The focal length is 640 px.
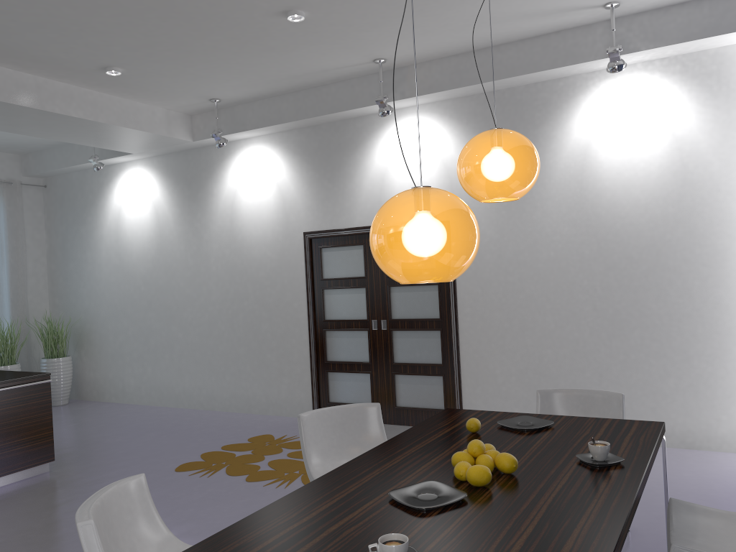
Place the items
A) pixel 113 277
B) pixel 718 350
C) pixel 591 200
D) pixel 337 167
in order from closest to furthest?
pixel 718 350
pixel 591 200
pixel 337 167
pixel 113 277

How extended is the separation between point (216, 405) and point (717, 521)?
6.09m

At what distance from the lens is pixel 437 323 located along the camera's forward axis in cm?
628

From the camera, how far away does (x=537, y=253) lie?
5.76 meters

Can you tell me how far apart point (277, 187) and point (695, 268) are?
4297 millimetres

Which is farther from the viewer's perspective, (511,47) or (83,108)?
(83,108)

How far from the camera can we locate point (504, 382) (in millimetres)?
5942

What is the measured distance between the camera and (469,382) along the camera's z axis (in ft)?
20.1

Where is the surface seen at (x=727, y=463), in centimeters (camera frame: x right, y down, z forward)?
(270, 141, 480)

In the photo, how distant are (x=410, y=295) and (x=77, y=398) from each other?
545 centimetres

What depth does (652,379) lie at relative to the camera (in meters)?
5.31

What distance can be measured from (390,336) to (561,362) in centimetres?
173

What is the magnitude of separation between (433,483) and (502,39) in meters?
4.27

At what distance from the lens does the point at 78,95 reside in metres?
6.10

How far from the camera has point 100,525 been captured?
2214mm

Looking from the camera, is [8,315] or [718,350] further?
[8,315]

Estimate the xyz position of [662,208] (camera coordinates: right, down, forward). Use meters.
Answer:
(2.42, -0.55, 5.24)

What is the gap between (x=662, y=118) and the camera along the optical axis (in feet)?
17.1

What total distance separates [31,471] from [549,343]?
15.1ft

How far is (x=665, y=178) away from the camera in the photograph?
5.22 meters

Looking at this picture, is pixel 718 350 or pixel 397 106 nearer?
pixel 718 350

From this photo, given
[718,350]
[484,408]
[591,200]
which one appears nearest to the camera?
[718,350]

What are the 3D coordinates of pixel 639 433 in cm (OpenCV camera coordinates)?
(122, 71, 287)
